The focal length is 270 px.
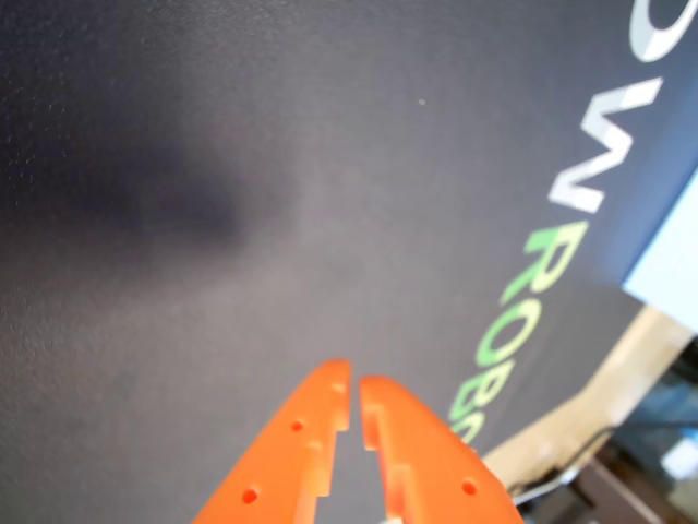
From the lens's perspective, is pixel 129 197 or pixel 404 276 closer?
pixel 129 197

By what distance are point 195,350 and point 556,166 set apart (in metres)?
0.278

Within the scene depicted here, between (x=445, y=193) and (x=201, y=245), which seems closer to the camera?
(x=201, y=245)

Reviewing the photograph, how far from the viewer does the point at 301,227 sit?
138mm

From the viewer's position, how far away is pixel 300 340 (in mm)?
170

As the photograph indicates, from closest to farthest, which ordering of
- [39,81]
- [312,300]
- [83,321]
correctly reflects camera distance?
[39,81], [83,321], [312,300]

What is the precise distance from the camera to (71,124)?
8.7 cm

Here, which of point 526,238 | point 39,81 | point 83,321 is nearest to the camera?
point 39,81

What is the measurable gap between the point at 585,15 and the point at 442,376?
291 millimetres

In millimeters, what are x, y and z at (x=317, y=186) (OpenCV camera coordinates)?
(-11, -37, 132)

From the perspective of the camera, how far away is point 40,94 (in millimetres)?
81

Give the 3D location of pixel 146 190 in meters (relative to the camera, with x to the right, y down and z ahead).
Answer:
(-0.075, -0.028, 0.104)

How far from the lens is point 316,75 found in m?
0.112

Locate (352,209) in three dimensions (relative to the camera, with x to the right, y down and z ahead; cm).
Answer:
(0.6, -2.9, 14.6)

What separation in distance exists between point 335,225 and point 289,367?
3.89 inches

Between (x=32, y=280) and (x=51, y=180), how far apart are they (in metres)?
0.040

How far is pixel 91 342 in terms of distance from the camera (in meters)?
0.118

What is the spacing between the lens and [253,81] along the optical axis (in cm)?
10.3

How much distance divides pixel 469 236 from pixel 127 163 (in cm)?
19.9

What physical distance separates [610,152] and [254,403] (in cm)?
34.7

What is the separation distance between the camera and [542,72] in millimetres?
161

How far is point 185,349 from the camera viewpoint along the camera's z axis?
0.458 feet
